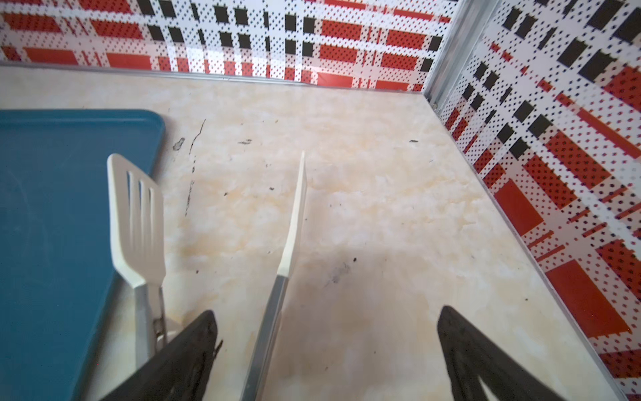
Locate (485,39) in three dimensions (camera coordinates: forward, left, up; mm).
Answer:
(357, -256, 233)

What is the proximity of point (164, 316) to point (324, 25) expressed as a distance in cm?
42.1

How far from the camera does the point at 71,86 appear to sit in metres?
0.306

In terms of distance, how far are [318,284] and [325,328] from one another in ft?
0.102

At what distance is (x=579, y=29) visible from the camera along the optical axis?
0.798 feet

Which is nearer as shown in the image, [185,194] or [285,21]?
[185,194]

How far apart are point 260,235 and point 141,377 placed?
145 millimetres

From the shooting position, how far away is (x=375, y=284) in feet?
0.642

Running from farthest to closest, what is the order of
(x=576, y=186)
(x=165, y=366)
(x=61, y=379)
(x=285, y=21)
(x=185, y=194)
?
1. (x=285, y=21)
2. (x=576, y=186)
3. (x=185, y=194)
4. (x=61, y=379)
5. (x=165, y=366)

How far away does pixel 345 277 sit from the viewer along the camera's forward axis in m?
0.196

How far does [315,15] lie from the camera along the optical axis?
0.364 m

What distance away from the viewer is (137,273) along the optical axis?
0.136m

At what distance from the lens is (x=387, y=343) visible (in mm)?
170

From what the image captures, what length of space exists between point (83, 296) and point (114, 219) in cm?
7.0

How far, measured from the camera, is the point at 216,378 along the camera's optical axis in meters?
0.147

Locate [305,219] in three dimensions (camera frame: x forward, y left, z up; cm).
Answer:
(22.6, 1.9, -2.2)

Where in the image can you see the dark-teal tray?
[52, 226]

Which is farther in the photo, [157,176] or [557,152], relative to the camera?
[557,152]
